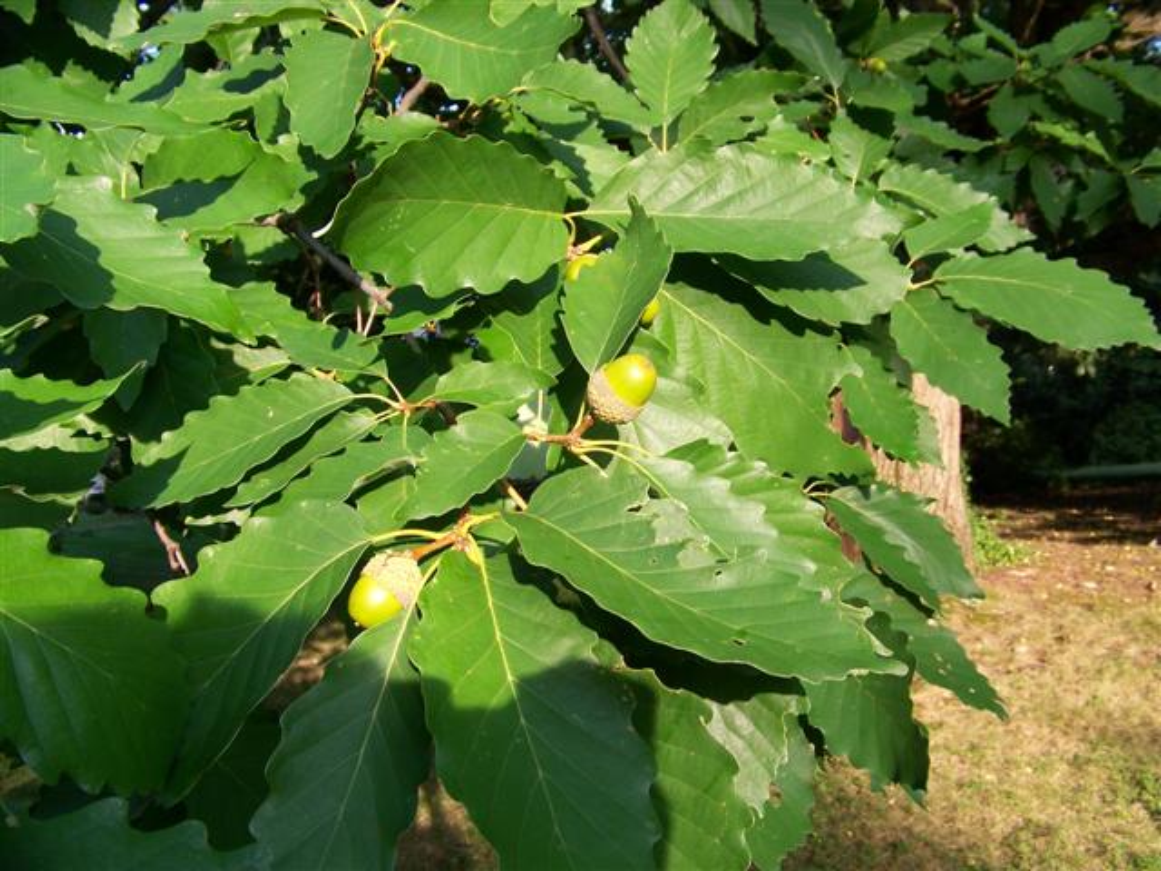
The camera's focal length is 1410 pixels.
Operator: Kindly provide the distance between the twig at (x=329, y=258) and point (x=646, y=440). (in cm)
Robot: roughly 17.5 centimetres
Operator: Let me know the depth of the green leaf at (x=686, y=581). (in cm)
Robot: It's about 43.1 centimetres away.
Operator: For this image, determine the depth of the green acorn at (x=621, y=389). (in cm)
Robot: Somewhere near 48.7 centimetres.
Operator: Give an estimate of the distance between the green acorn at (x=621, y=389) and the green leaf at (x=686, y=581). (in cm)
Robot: 8.4 centimetres
